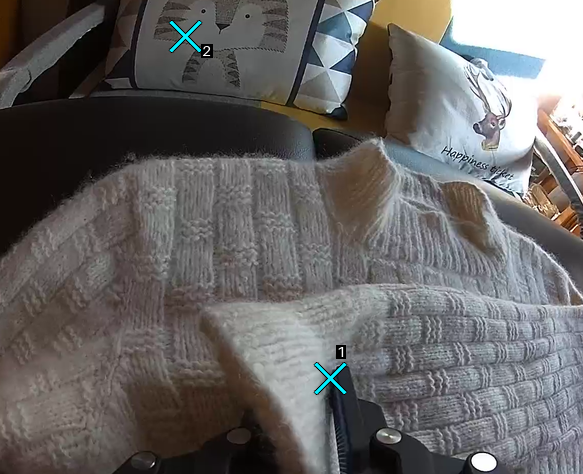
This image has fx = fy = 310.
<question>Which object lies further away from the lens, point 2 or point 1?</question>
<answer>Point 2.</answer>
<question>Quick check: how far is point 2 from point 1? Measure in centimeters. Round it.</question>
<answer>Approx. 60 centimetres.</answer>
